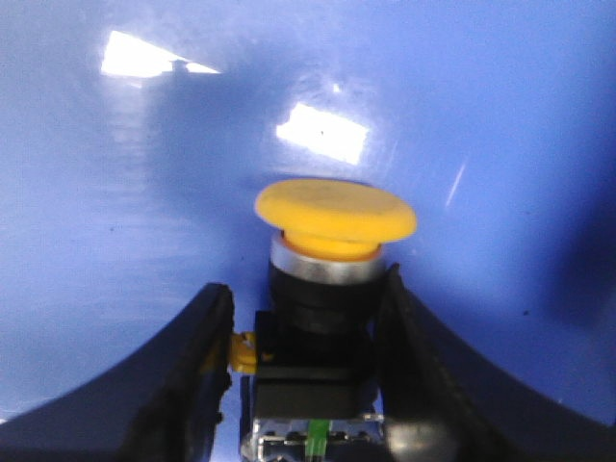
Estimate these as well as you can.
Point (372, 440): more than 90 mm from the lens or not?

yes

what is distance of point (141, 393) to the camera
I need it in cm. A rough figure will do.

7 cm

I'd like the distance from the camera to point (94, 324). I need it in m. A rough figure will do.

0.13 m

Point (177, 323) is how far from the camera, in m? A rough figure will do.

0.10 m

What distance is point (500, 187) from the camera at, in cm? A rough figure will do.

14 cm

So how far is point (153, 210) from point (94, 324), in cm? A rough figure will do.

4 cm

